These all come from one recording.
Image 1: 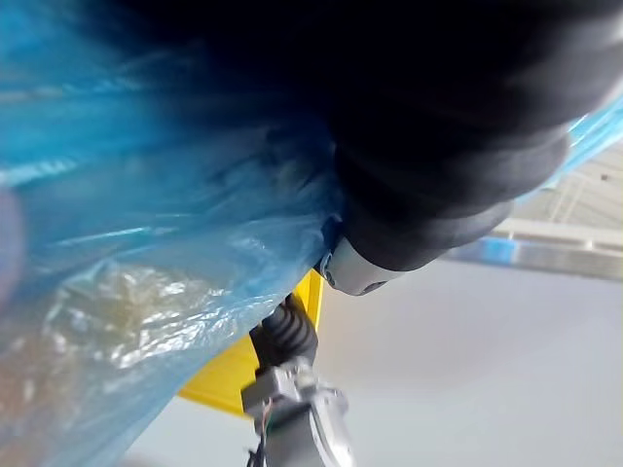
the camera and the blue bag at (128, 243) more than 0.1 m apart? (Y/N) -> N.
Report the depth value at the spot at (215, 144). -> The spot at (215, 144) sits about 0.081 m away.
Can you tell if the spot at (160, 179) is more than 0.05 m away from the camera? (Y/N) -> Y.
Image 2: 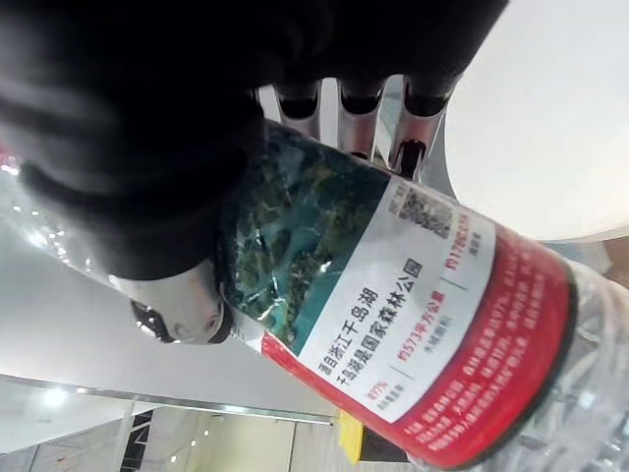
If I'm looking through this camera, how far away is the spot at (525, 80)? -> About 0.347 m from the camera.
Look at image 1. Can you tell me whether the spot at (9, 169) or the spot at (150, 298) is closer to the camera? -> Looks like the spot at (9, 169).
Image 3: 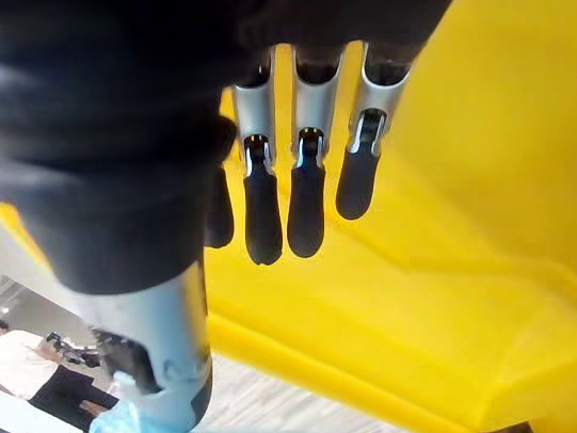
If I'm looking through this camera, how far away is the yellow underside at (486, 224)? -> The yellow underside at (486, 224) sits about 0.214 m away.
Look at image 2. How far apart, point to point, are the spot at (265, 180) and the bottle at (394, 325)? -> approx 0.047 m
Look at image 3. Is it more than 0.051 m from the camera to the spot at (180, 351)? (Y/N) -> Y.
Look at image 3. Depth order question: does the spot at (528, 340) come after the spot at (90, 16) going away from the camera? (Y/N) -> Y.
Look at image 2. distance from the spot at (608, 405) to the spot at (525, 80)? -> About 0.410 m, straight-line.
